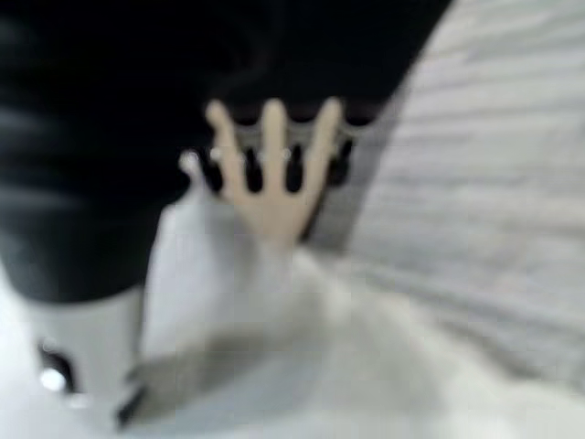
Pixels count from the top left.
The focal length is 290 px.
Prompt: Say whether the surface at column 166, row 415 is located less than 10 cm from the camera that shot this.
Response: no

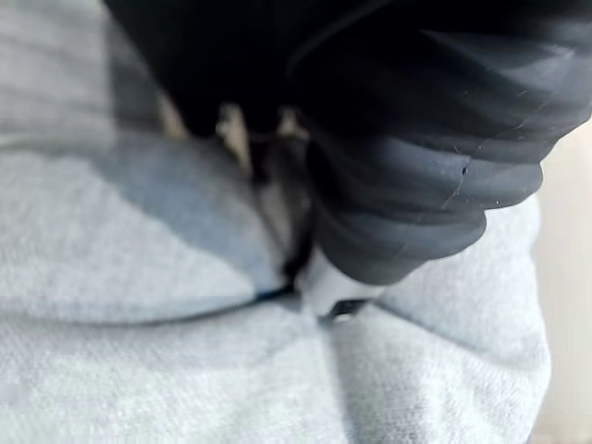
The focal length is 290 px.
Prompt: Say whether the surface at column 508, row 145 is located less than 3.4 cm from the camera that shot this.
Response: no

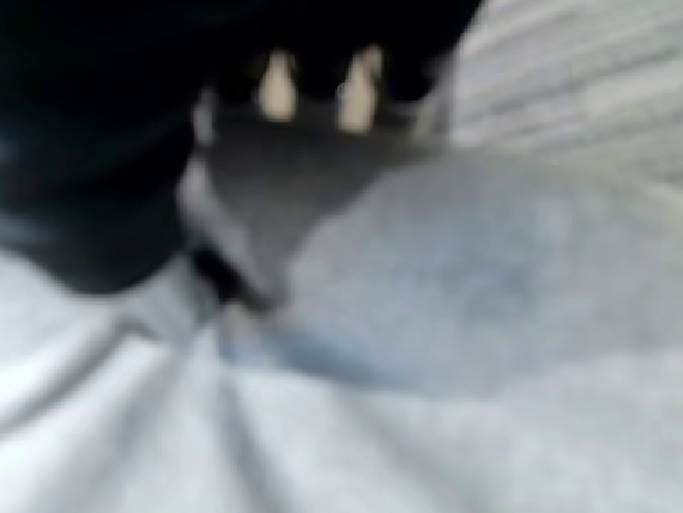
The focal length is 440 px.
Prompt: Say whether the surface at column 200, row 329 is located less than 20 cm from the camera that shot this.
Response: yes

